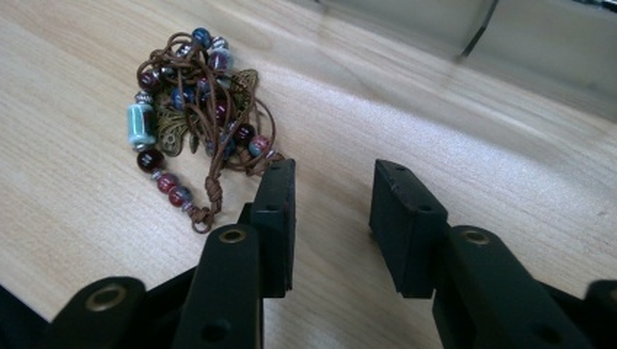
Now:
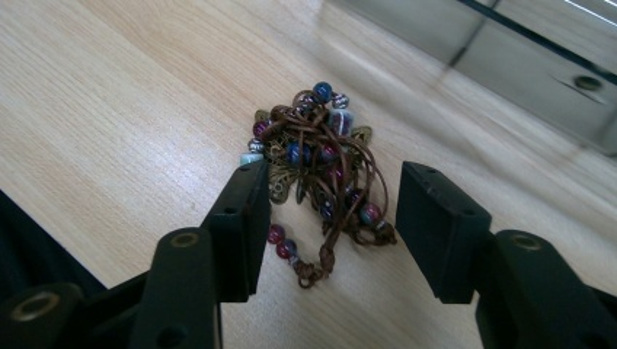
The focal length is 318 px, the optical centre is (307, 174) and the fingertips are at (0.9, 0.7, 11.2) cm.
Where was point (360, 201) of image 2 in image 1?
[247, 135]
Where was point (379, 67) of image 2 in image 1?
[261, 20]
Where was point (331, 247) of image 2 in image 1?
[215, 177]
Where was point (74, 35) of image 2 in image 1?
out of view
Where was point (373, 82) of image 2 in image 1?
[255, 32]
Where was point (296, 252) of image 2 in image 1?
[190, 198]
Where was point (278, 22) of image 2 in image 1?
out of view
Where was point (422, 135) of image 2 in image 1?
[307, 72]
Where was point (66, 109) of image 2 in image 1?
out of view
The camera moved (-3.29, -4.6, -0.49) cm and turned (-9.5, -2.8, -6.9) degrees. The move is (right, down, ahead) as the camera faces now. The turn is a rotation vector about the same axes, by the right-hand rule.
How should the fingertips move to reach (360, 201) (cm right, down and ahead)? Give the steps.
Same point in image 1: (247, 135)
Lens distortion: small
With the camera's turn undone = (247, 135) rotated by (9.5, 2.8, 6.9) degrees = (270, 74)
Parallax in y = 74 - 201 = -127 px
Pixels from centre = 74 - 174 = -100 px
Depth = (focal length * move down - pixels from centre * move ahead) / parallax = (318 * (-4.6) - (-100) * (-0.49)) / (-127) = (-1462.8 - 49) / (-127) = -1511.8 / (-127) = 11.9 cm
Right of the camera = (x - centre x) * depth / focal length = (360 - 307) * 11.9 / 318 = 2.0 cm
Down from the camera = (y - centre y) * depth / focal length = (201 - 174) * 11.9 / 318 = 1.0 cm
Offset = (right, down, depth) - fingertips = (2.0, 1.0, 11.9) - (0.9, 0.7, 11.2) = (1.1, 0.3, 0.7) cm
Between the fingers? maybe
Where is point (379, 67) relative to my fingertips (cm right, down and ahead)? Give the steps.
Same point in image 1: (261, 20)
Lens distortion: small
With the camera's turn undone = (261, 20) rotated by (9.5, 2.8, 6.9) degrees = (297, -55)
Parallax in y = -55 - 67 = -122 px
Pixels from centre = -55 - 174 = -229 px
Depth = (focal length * move down - pixels from centre * move ahead) / parallax = (318 * (-4.6) - (-229) * (-0.49)) / (-122) = (-1462.8 - 112.21) / (-122) = -1575.01 / (-122) = 12.9 cm
Right of the camera = (x - centre x) * depth / focal length = (379 - 307) * 12.9 / 318 = 2.9 cm
Down from the camera = (y - centre y) * depth / focal length = (67 - 174) * 12.9 / 318 = -4.3 cm
Offset = (right, down, depth) - fingertips = (2.9, -4.3, 12.9) - (0.9, 0.7, 11.2) = (2.0, -5.0, 1.7) cm
Between the fingers? no
